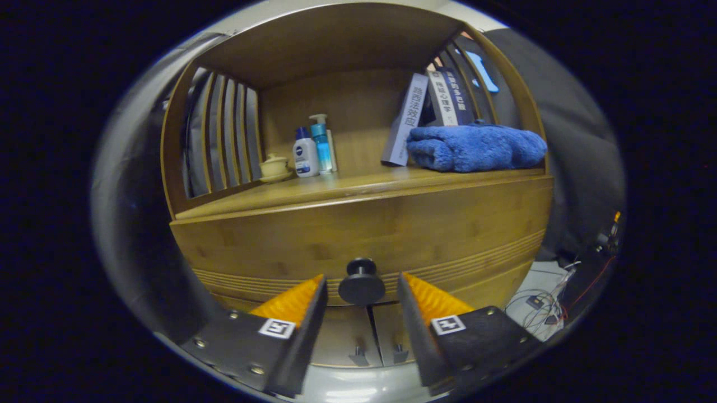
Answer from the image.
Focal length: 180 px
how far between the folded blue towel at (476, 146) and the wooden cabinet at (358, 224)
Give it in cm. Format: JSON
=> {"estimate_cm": 15.7}
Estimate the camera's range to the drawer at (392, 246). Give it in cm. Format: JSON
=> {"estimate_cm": 16.3}
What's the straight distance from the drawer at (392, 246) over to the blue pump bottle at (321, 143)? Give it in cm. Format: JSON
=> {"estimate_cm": 36.6}
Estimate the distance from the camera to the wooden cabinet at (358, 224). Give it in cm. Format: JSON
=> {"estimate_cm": 15.5}
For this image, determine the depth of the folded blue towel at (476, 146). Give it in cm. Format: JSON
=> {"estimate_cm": 16.2}
